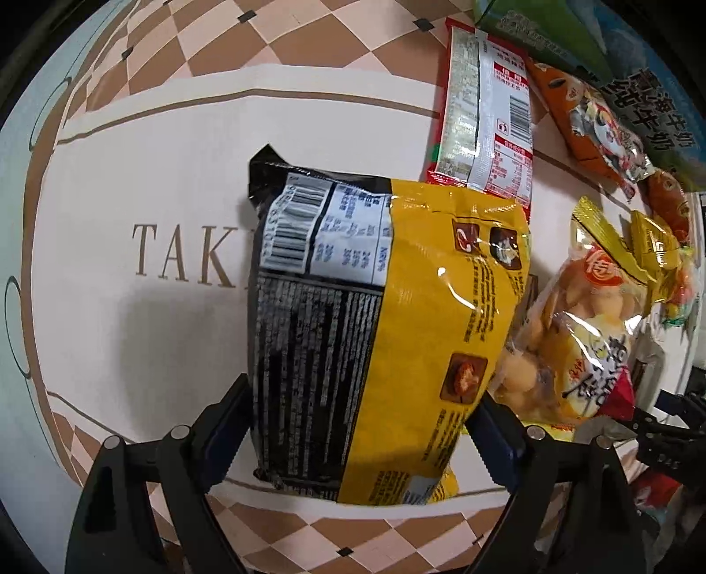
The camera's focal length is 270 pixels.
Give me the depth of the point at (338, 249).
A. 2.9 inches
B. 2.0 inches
A
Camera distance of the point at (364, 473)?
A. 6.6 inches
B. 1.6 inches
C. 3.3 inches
C
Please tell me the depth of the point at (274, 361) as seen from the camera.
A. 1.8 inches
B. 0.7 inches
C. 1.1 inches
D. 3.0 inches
D
